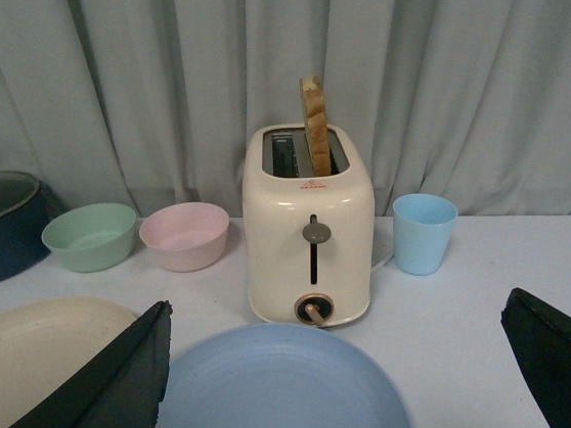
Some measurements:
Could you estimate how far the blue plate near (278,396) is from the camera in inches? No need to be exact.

14 inches

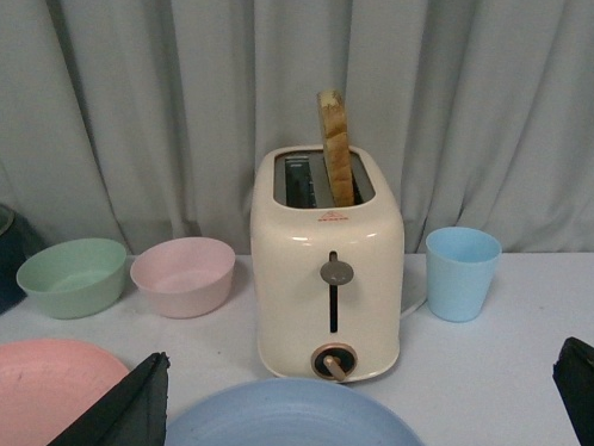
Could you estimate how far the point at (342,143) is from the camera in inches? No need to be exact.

16 inches

